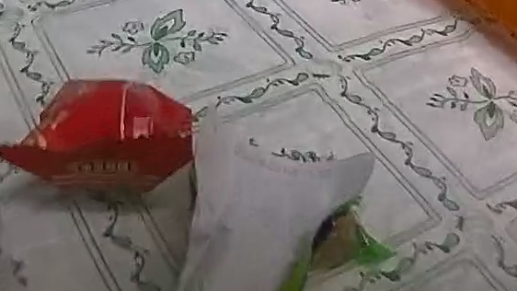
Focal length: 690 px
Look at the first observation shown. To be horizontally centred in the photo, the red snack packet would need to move right.
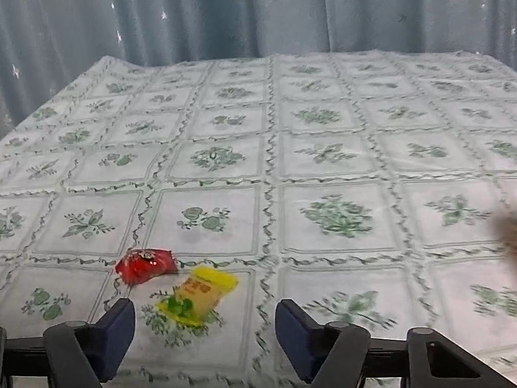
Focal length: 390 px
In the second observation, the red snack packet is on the left.
